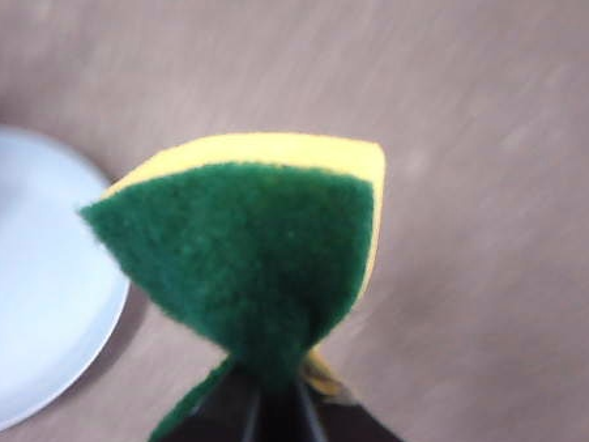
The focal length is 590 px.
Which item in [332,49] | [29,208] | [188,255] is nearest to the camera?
[188,255]

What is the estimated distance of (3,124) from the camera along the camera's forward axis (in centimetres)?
41.8

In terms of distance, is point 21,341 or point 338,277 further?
point 21,341

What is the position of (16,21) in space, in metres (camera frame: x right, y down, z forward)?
(-0.217, -0.155, 0.463)

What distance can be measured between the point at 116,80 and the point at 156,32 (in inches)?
2.24

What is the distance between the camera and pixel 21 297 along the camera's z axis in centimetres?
35.7

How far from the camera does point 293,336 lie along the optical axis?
4.60 inches

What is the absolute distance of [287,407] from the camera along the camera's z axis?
0.111 m

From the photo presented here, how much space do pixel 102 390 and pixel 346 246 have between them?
268mm

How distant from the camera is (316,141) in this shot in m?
0.143

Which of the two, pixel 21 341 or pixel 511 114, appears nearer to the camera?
pixel 21 341

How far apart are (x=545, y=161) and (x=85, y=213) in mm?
401

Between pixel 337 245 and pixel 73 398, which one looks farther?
pixel 73 398

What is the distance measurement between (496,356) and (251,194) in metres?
0.305

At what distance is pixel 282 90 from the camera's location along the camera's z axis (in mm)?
459

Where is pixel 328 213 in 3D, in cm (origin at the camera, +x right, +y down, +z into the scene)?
(0.7, -0.1, 12.4)

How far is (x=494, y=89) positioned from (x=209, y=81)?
0.740 feet

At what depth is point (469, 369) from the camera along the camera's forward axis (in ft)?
1.221

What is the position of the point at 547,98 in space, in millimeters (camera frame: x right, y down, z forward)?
(202, -97, 483)

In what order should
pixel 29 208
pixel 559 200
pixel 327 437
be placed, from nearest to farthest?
pixel 327 437, pixel 29 208, pixel 559 200

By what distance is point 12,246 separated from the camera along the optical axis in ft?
1.219

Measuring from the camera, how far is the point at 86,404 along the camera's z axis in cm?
33.7

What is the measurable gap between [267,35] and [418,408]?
309mm
